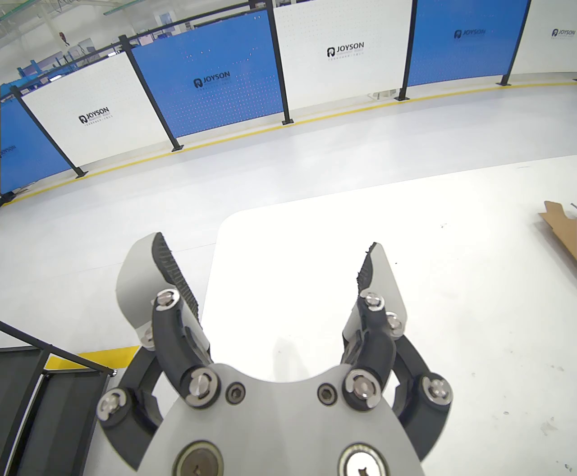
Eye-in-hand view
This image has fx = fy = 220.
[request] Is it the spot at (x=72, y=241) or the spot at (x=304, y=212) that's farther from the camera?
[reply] the spot at (x=72, y=241)
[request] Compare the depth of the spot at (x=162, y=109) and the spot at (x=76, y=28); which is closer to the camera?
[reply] The spot at (x=162, y=109) is in front.
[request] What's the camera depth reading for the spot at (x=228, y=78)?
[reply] The spot at (x=228, y=78) sits about 2.31 metres away.
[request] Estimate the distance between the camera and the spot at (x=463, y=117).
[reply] That's 2.17 metres.
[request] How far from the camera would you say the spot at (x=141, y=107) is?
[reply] Its depth is about 2.39 metres.
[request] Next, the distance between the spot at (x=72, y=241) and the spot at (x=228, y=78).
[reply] Around 2.28 metres, point to point.
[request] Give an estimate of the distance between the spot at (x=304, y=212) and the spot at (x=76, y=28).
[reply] Roughly 5.15 metres.
